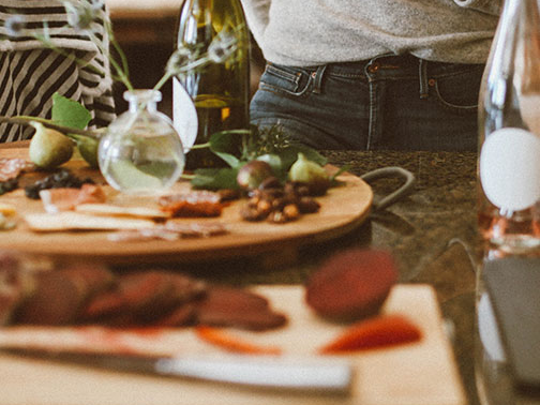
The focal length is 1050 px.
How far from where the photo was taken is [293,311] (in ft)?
2.57

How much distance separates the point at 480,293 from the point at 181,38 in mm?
615

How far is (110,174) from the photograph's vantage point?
3.48 ft

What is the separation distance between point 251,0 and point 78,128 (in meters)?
0.84

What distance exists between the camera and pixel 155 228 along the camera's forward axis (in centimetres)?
95

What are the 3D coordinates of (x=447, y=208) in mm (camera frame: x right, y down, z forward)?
(192, 6, 1146)

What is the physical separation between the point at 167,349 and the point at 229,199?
408 mm

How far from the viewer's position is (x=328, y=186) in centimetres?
113

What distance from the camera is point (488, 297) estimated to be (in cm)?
86

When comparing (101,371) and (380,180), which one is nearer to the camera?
(101,371)

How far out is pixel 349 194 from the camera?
1.11 metres

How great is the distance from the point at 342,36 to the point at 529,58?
77 cm

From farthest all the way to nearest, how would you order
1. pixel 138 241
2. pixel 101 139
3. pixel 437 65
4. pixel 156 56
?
1. pixel 156 56
2. pixel 437 65
3. pixel 101 139
4. pixel 138 241

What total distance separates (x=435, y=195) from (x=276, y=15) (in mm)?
736

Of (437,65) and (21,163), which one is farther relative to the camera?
(437,65)

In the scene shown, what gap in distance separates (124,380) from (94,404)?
0.04 metres

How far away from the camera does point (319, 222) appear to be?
3.29ft

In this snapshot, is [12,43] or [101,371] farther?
[12,43]

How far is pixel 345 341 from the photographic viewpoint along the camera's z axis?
70 cm

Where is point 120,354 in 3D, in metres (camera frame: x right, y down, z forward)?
(-0.10, 0.10, 0.68)

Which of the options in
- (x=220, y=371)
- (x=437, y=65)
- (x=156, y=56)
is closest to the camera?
(x=220, y=371)

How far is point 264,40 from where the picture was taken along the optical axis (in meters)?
1.88

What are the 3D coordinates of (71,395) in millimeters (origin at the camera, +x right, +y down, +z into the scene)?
(-119, 116, 631)
